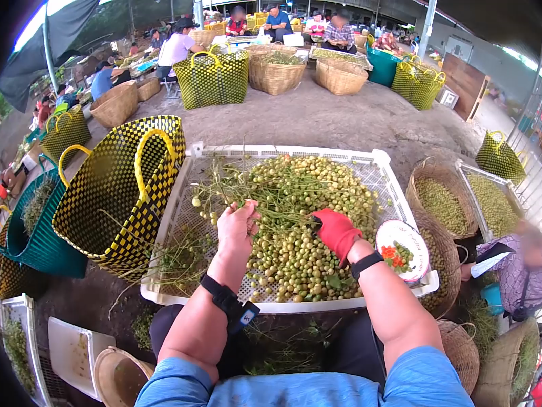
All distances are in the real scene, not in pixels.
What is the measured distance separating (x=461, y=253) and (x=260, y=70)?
6.653ft

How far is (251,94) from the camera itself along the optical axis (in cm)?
192.6

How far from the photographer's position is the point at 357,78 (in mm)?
1760

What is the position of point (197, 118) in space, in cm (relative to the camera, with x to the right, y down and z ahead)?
(-68.6, -77.3, 171.9)

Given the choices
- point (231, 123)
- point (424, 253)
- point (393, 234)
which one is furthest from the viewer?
point (231, 123)

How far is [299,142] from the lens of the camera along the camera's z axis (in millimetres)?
1388

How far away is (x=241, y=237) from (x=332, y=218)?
0.193 meters

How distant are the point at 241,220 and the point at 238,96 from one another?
1.680 m

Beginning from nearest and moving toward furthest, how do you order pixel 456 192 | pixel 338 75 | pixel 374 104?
pixel 456 192 → pixel 338 75 → pixel 374 104

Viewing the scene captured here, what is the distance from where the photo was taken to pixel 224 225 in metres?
0.367

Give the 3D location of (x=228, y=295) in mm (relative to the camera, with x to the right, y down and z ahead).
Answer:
(-70, 144, 305)

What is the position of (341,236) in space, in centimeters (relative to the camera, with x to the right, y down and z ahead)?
(14.1, 6.7, 40.0)

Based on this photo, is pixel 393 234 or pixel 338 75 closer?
pixel 393 234

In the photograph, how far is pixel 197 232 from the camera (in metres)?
0.590

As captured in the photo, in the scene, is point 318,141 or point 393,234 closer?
point 393,234

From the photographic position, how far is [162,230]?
1.800ft

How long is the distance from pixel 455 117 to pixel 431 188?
2218mm

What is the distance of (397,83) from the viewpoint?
77.66 inches

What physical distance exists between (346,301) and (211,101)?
191.0 centimetres

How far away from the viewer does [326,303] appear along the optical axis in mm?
439

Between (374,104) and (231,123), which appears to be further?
(374,104)

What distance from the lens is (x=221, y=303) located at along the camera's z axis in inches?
11.61

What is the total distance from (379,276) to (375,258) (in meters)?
0.043
